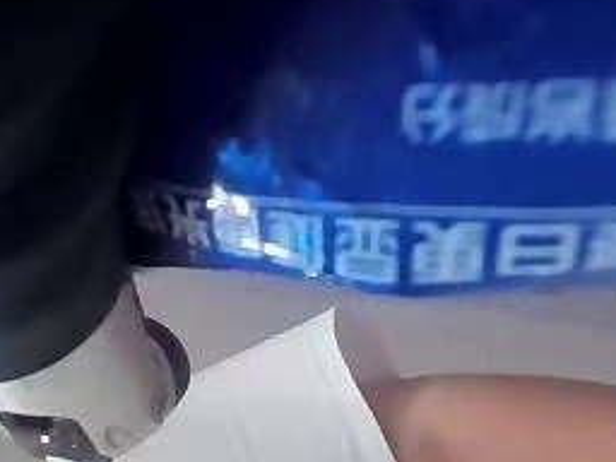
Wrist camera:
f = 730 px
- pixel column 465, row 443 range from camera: 0.463 metres
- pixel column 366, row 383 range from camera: 0.491 metres
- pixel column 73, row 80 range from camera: 0.073 metres
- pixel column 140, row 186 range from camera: 0.089 metres
